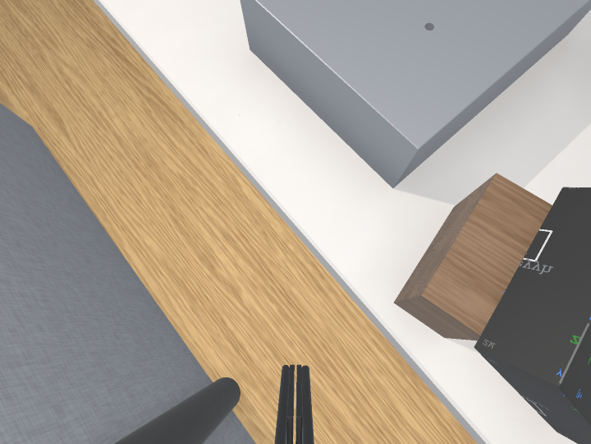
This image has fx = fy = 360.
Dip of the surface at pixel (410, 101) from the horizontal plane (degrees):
0
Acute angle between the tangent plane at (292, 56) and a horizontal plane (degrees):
90
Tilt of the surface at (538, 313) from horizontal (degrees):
53
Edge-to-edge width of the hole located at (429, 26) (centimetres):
0.6
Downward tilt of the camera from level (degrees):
74
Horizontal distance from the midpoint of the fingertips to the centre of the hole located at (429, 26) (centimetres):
21.0
